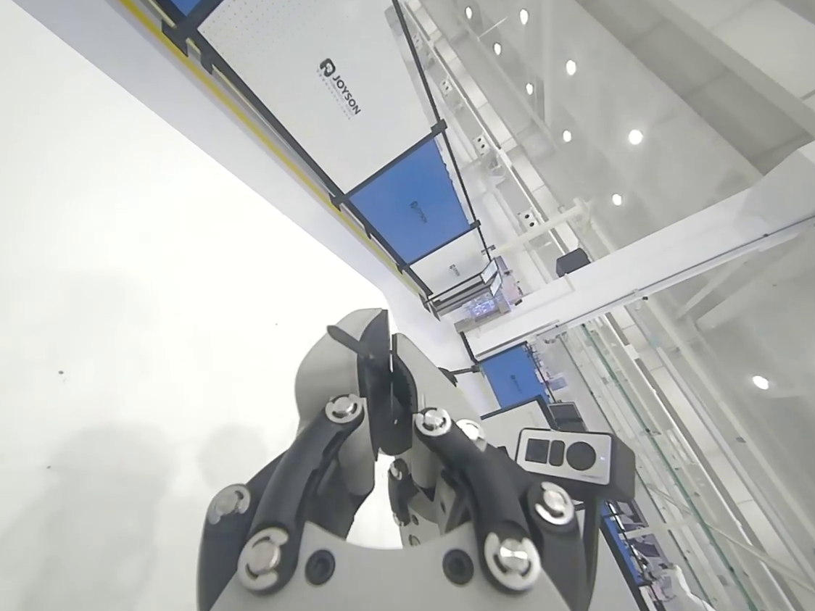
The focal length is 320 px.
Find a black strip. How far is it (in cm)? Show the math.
Location: (438, 128)
Edge pixels: (347, 199), (445, 123)
Apparent size = √((445 − 347)² + (199 − 123)²) = 124 px
Actual size ≈ 90.3 cm
Distance = focal length × actual size ÷ apparent size = 320 × 90.3 ÷ 124 = 233.0 cm
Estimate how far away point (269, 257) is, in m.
0.413
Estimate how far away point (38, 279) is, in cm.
18.5
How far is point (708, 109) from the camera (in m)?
3.133
